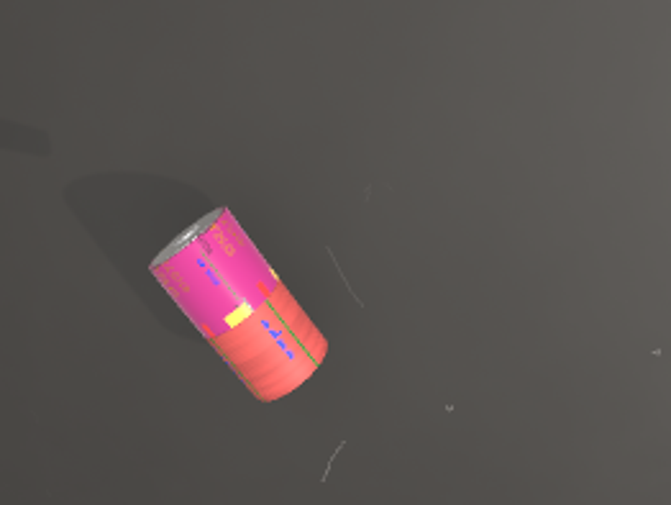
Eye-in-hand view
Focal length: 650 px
<question>Is pixel (x=72, y=503) farther from the camera than the battery @ (x=239, y=306), or is it the other way around?</question>
<answer>pixel (x=72, y=503)</answer>
<question>Which is farther from the spot the photo was taken from, pixel (x=32, y=372) or pixel (x=646, y=296)?</question>
<answer>pixel (x=32, y=372)</answer>
<question>dist the battery @ (x=239, y=306) to pixel (x=646, y=296), in inches? Digits only.</question>
<answer>5.6</answer>
<question>Give me the range from the camera to pixel (x=564, y=457). Give it in inches. Digits only.</question>
<answer>10.0</answer>
<question>the depth at pixel (x=70, y=98), in inches? Digits only.</question>
<answer>8.6</answer>
